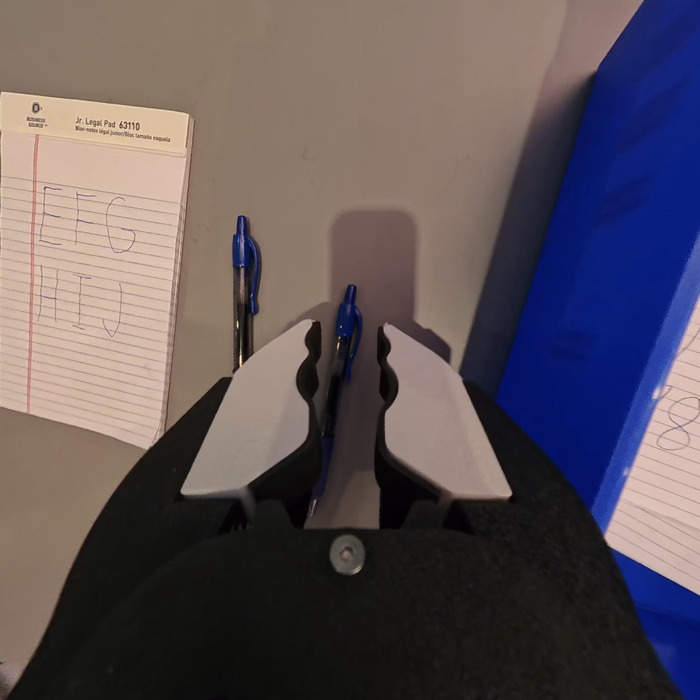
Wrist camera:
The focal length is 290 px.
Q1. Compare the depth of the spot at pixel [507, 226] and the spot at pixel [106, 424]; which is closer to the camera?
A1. The spot at pixel [507, 226]

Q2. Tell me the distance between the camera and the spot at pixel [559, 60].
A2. 14.2 cm

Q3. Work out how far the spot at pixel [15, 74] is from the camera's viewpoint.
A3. 18.0 cm

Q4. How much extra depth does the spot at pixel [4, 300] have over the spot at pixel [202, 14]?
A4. 3.7 cm

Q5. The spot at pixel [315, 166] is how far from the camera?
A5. 16.3 cm

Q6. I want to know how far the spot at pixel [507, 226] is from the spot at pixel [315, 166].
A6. 10.9 cm

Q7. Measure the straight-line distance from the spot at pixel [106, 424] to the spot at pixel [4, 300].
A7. 10.8 cm

